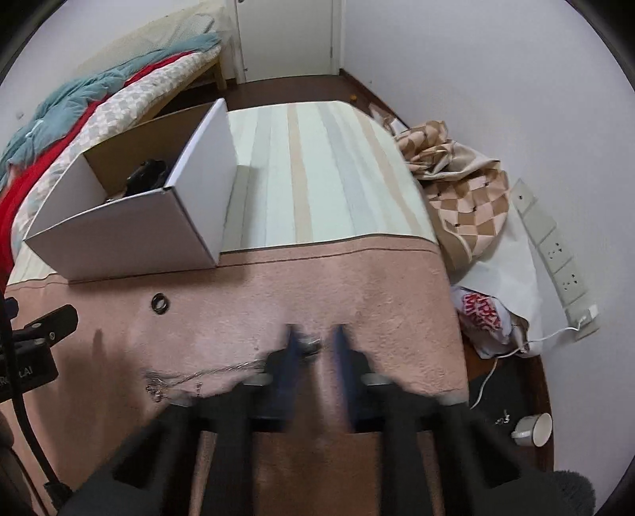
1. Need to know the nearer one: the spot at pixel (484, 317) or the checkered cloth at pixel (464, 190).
the spot at pixel (484, 317)
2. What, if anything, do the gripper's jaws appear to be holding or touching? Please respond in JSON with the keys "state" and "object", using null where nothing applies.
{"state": "unclear, the jaws are open above a silver chain", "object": null}
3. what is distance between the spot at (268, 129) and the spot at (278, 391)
~26.7 cm
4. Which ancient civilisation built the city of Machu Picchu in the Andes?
Machu Picchu was built by the Inca civilisation in the fifteenth century.
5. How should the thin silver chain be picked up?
Gently, without tangling or pulling it.
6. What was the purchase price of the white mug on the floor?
The photo cannot show that.
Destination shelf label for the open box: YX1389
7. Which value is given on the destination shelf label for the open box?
The destination shelf label gives the value YX1389.
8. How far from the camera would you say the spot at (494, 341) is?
~43.1 cm
